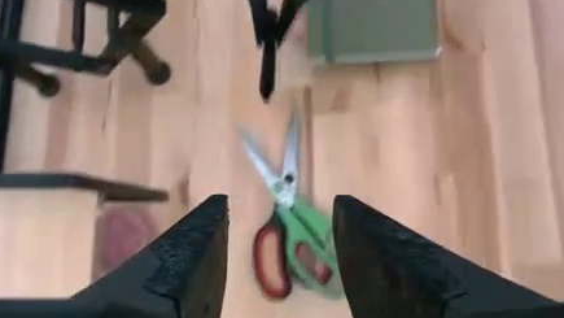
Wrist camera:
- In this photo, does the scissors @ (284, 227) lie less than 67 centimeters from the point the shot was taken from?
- Yes
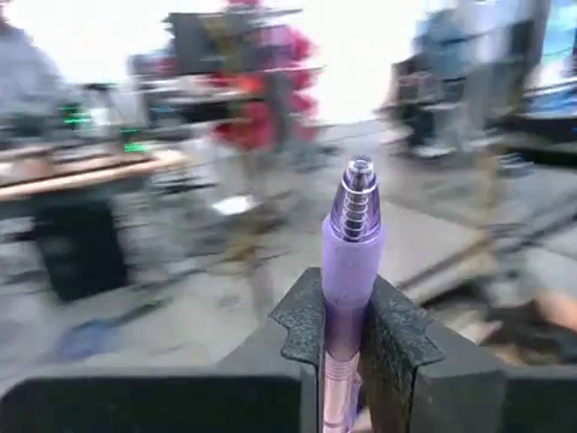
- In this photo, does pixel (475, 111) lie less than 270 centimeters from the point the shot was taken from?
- No
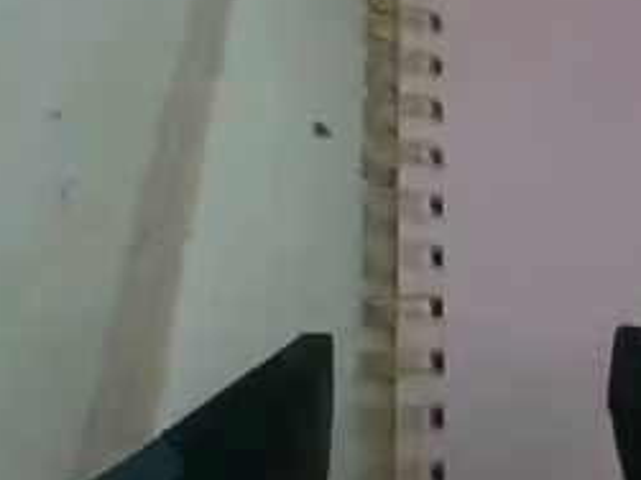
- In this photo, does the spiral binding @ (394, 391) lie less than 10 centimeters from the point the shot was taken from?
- No
